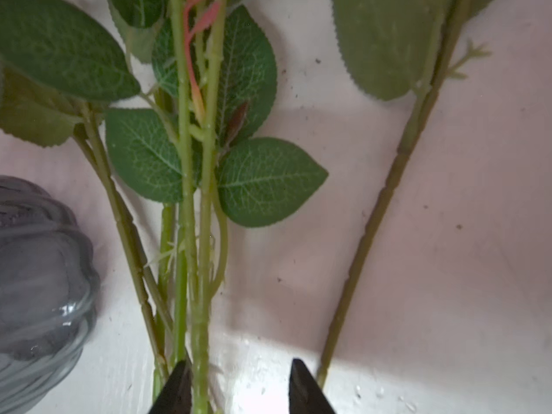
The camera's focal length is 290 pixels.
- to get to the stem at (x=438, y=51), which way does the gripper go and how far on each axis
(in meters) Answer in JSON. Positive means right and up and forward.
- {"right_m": 0.076, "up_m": 0.088, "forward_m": 0.056}
